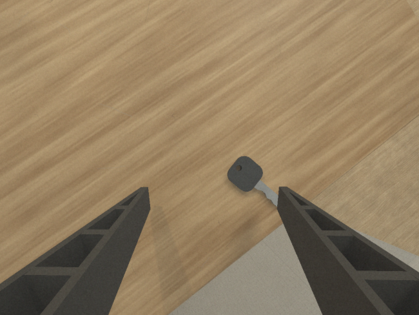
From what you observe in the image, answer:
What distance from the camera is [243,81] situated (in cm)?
15.2

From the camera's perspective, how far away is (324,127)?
161mm

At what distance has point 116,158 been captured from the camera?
0.140 metres

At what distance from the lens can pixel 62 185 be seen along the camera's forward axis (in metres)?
0.135

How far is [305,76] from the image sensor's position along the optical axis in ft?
0.520

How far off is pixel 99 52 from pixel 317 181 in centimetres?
17.0

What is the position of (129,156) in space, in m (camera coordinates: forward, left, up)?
(0.141, 0.052, 0.001)

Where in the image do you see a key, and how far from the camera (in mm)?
(250, 177), 150 mm

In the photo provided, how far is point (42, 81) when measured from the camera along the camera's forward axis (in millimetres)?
132

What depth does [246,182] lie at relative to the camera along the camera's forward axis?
0.149 metres

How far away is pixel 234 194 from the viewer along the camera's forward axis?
0.498 ft

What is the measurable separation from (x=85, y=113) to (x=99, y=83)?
2.1cm

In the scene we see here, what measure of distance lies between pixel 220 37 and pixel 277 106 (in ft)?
0.200

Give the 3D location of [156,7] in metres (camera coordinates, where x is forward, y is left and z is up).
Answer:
(0.142, 0.034, 0.097)

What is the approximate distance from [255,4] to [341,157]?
123 millimetres
